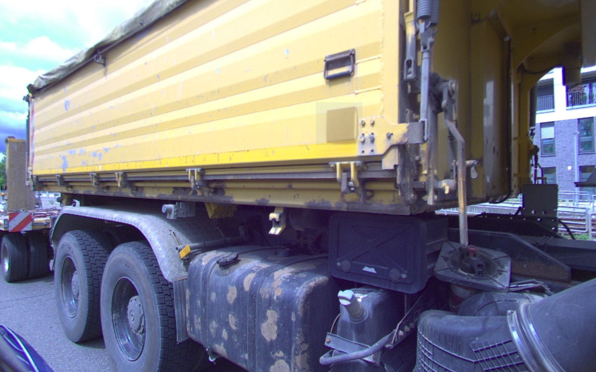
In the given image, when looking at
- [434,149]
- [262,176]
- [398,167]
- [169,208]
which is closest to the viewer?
[434,149]

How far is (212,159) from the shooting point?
1.93 meters

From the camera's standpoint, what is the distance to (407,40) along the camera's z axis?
1.10 meters

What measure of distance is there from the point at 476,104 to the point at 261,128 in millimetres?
861

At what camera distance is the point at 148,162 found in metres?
2.09

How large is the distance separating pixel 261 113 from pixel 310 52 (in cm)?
59

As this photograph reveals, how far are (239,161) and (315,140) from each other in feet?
1.34

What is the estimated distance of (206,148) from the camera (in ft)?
6.25

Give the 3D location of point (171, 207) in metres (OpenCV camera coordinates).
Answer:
(-1.04, 0.17, 2.79)

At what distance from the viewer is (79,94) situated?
9.59ft

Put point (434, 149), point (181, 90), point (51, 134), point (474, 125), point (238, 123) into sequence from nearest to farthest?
1. point (434, 149)
2. point (474, 125)
3. point (181, 90)
4. point (238, 123)
5. point (51, 134)

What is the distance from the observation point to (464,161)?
40.7 inches

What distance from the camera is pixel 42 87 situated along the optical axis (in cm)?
384

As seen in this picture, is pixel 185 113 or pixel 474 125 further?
pixel 185 113

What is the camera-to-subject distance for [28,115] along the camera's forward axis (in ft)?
13.7

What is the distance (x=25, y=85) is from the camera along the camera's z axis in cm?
384

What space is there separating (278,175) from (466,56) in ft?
3.17

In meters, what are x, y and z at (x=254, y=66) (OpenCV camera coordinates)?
(-0.20, -0.52, 1.51)

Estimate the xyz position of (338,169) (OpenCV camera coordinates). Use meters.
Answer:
(0.16, -0.06, 1.39)

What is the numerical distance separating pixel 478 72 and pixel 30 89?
473 centimetres

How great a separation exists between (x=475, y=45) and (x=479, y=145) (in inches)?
14.3

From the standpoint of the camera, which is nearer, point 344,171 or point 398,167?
point 398,167

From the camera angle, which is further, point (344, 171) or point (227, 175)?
point (227, 175)
